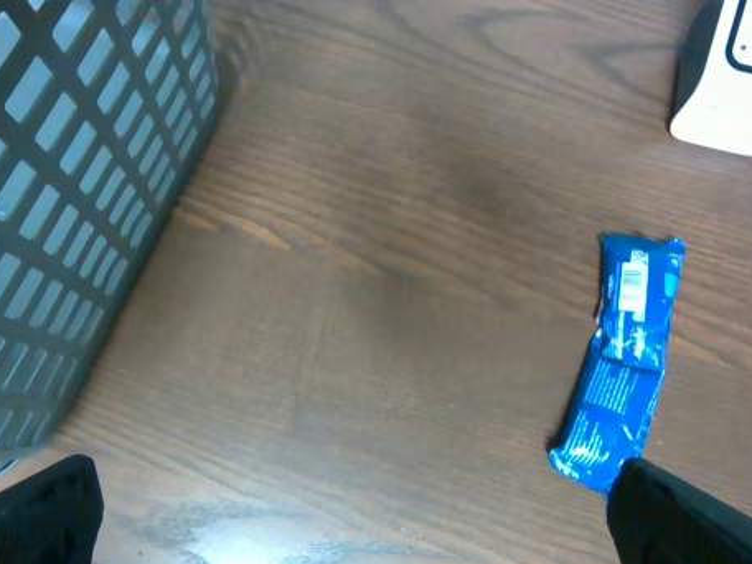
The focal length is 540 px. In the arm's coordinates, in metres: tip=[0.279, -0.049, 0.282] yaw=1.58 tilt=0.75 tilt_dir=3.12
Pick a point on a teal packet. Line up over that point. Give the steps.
Teal packet: pixel (624, 365)
Going straight down, the gripper lands at: (335, 465)
Error right in the image ~ 0.203 m
Error up in the image ~ 0.069 m
Image right, in the arm's axes = (cos(yaw), sin(yaw)) = (cos(1.58), sin(1.58)) = (-0.009, 1.000)
Image up, in the arm's axes = (-sin(yaw), cos(yaw)) = (-1.000, -0.009)
Move = error right * image right + error up * image up = 0.203 * (-0.009, 1.000) + 0.069 * (-1.000, -0.009) = (-0.071, 0.202) m
New position = tip + move = (0.279, -0.049) + (-0.071, 0.202) = (0.208, 0.153) m
Distance to move = sqrt((-0.071)**2 + 0.202**2) = 0.214 m
Lined up before moving (within 0.02 m)? 0.214 >= 0.02, so no
